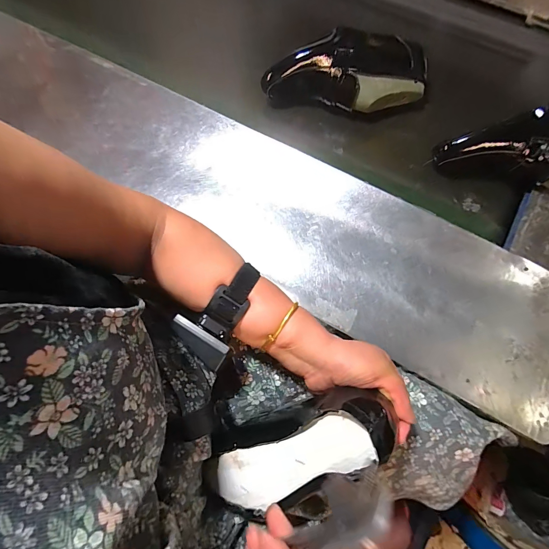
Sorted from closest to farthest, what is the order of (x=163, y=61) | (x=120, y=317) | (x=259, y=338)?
(x=120, y=317) → (x=259, y=338) → (x=163, y=61)

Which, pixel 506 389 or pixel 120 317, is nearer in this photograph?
pixel 120 317

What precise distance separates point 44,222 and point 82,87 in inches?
20.47

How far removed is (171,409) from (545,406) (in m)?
0.46

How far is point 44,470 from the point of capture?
160 mm

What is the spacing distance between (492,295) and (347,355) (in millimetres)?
281

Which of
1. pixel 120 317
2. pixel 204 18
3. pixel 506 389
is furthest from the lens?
pixel 204 18

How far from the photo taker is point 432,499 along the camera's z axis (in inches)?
16.24

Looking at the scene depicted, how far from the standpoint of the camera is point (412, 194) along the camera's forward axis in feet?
1.81

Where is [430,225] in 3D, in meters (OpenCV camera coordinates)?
(0.231, -0.073, 0.479)

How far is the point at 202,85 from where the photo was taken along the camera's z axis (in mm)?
1155

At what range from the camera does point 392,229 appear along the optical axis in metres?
0.49

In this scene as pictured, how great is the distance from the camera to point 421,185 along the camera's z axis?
0.55 meters

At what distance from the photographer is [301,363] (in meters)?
0.33

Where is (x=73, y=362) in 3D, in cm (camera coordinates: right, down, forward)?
(-11.1, 4.8, 17.8)

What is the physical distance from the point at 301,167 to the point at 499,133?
0.971 feet

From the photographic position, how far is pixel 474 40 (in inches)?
25.93

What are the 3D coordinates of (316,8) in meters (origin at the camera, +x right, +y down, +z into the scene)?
(0.107, -0.681, 0.828)

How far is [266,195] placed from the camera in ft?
1.68

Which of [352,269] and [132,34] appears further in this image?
[132,34]

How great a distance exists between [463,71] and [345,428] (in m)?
0.69

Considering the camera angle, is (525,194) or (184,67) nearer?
(525,194)

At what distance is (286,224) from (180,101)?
0.28m
